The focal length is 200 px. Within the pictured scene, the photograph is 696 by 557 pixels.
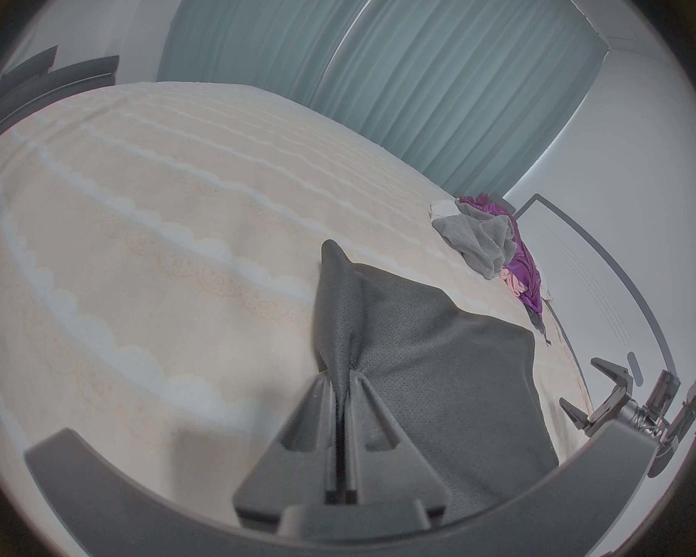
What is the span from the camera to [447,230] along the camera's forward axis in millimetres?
348

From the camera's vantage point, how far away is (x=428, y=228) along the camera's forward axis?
0.350 metres

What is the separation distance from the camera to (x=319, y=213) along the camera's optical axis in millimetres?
192

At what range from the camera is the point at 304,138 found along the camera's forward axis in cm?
36.1

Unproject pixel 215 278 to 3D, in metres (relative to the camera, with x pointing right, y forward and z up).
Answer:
(-0.075, 0.098, 0.000)

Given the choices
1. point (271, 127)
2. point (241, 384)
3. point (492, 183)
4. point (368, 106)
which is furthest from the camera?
point (492, 183)

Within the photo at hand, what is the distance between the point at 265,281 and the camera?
115 mm

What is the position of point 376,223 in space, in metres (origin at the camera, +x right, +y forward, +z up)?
(0.036, 0.244, 0.070)

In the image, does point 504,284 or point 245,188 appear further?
point 504,284

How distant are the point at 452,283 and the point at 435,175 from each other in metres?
1.485

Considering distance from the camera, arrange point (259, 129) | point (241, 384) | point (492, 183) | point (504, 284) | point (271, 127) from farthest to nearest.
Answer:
point (492, 183) > point (504, 284) > point (271, 127) > point (259, 129) > point (241, 384)

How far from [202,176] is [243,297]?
134mm

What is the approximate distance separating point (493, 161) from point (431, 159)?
0.529m

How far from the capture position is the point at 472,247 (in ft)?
1.077

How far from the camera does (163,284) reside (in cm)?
7.9

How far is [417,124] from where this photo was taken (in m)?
1.124

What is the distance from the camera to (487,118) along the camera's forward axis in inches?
38.42

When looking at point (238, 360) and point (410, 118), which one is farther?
point (410, 118)

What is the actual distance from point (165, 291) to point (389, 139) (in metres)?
1.579

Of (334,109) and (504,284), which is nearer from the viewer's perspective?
(504,284)

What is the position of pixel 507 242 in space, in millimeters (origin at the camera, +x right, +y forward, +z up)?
(334, 343, 73)

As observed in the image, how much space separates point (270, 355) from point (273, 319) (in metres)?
0.021

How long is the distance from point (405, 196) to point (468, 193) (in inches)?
56.74
